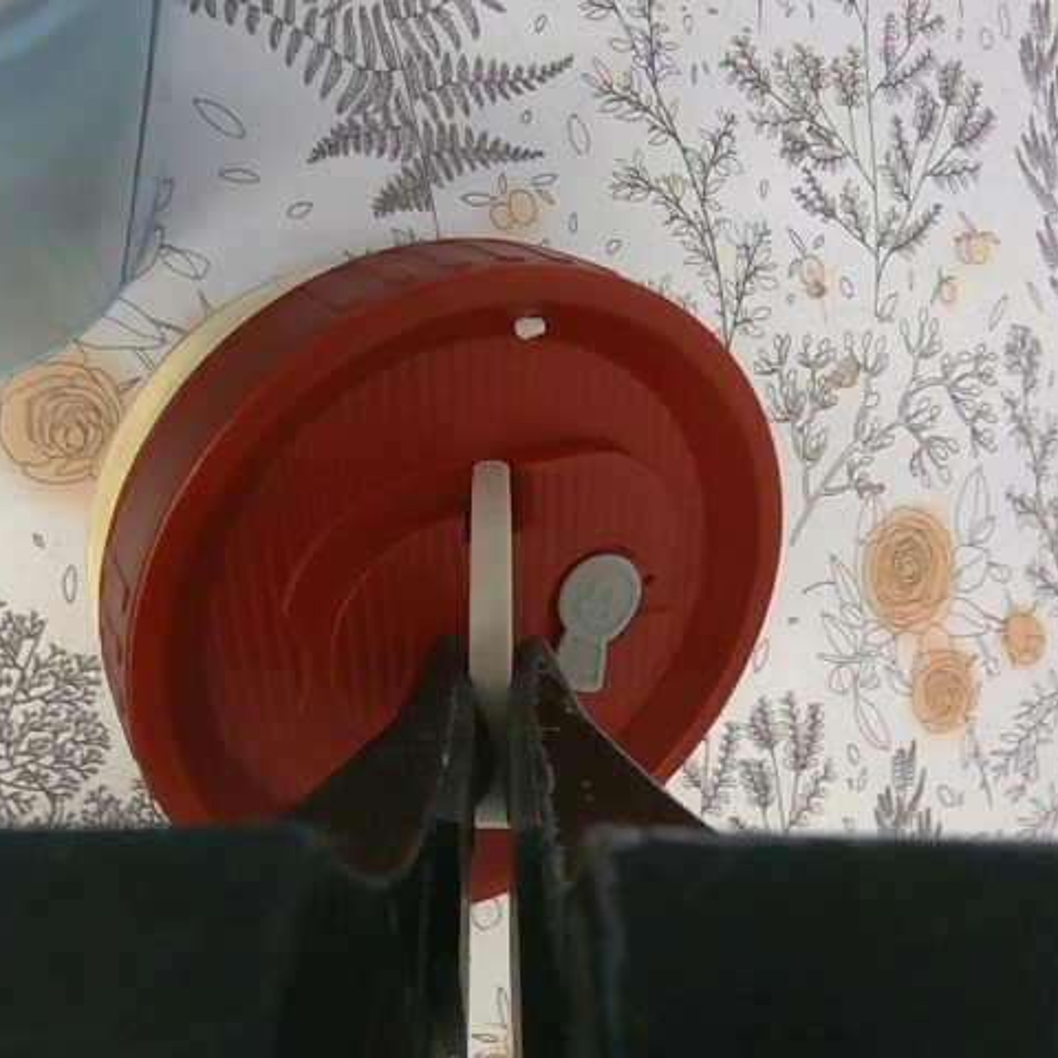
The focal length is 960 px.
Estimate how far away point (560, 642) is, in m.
0.16
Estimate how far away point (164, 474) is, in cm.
12.1
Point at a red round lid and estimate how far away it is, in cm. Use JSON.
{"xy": [452, 353], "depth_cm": 13.1}
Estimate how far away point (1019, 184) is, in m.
0.32
